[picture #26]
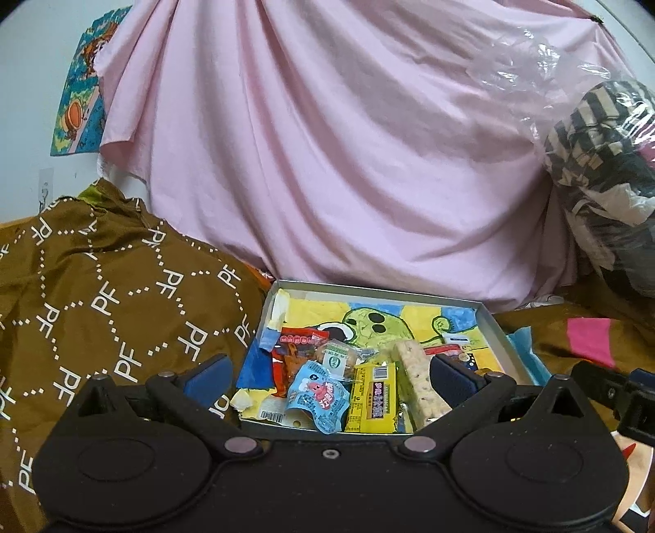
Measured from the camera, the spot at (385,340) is 0.417 m away.
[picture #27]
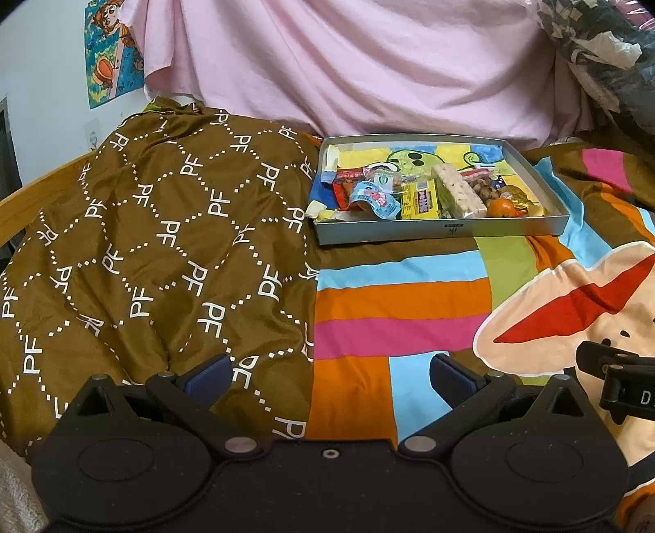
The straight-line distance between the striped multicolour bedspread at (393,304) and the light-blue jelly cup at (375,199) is 0.124 m.
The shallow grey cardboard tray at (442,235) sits 0.349 m from the camera.
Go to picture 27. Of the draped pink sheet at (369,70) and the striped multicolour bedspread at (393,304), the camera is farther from the draped pink sheet.
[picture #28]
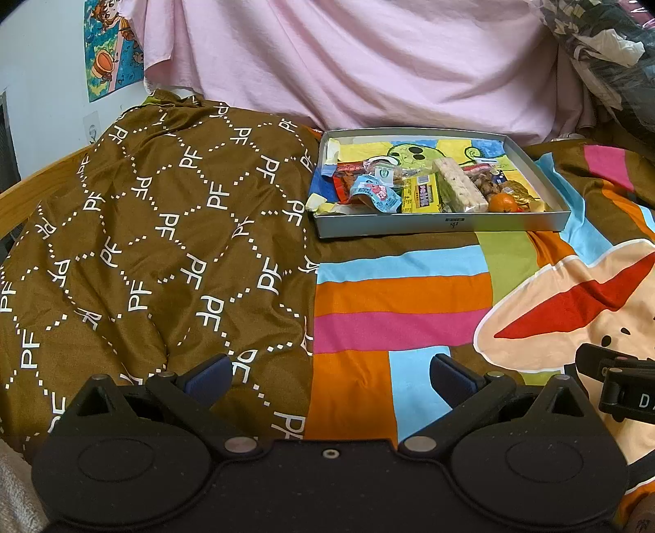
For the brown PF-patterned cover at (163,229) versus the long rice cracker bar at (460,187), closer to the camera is the brown PF-patterned cover.
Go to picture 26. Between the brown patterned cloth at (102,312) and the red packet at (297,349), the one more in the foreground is the brown patterned cloth.
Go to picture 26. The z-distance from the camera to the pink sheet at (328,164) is 0.457 m.
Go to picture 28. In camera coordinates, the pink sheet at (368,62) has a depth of 0.440 m.
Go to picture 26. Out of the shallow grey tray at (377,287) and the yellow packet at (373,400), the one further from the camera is the shallow grey tray.
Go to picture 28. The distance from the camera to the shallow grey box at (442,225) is 0.339 m.
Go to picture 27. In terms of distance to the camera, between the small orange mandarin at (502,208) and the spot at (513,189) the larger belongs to the spot at (513,189).
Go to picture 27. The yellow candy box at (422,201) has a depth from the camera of 0.368 m.
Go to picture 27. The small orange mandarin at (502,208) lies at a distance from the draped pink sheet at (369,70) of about 0.346 m.
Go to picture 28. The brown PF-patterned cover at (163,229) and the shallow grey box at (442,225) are 0.319 m apart.
